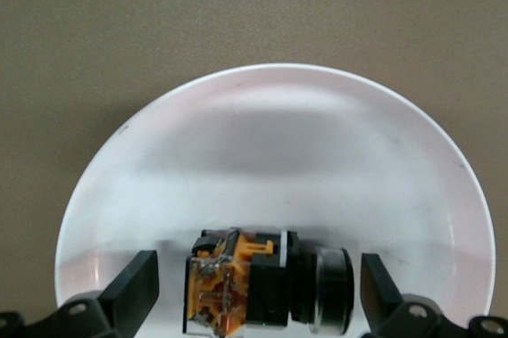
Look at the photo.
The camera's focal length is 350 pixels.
Question: From what the wrist cam shows, up or down to be dead-on the pale pink plate seen at (283, 152)?
Answer: It's up.

Question: tool tip to the orange switch seen at (265, 291), distance please
(in inches) Roughly is fine.
Answer: 1 inch from the fingertips.

Question: Is the pale pink plate seen at (283, 152) leftward or rightward of the gripper?
Answer: Confirmed: right.

Question: What's the camera's distance to the pale pink plate seen at (283, 152), in inches? Roughly is fine.
Answer: I'd say 6 inches.

